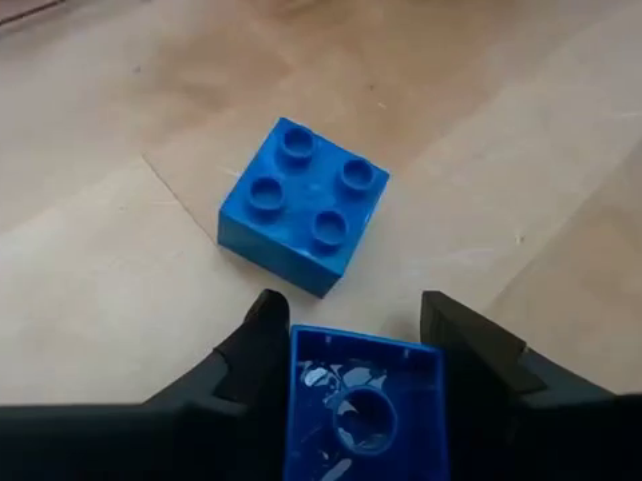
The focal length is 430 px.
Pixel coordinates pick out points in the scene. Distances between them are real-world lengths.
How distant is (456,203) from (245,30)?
0.248 ft

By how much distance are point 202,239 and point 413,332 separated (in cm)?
5.1

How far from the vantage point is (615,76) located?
15.1cm

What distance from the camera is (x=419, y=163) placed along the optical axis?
11.9cm

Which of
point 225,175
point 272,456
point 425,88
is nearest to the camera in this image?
point 272,456

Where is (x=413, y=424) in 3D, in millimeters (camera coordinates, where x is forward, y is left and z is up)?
(82, -17, -35)

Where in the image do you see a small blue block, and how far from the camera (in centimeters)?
(361,414), 8.0 centimeters

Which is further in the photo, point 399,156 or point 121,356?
point 399,156

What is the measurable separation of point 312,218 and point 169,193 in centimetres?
3.5

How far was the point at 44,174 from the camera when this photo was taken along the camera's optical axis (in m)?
0.094

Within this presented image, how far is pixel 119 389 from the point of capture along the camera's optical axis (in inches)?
3.29

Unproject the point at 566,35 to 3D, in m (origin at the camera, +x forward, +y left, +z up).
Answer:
(0.152, -0.084, 0.071)

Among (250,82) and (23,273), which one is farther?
(250,82)

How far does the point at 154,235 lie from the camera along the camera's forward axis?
0.095 m

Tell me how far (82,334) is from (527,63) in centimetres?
15.0

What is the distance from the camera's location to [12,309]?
84 mm

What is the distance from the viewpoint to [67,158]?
3.80 inches

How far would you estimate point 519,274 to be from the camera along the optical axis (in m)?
0.115
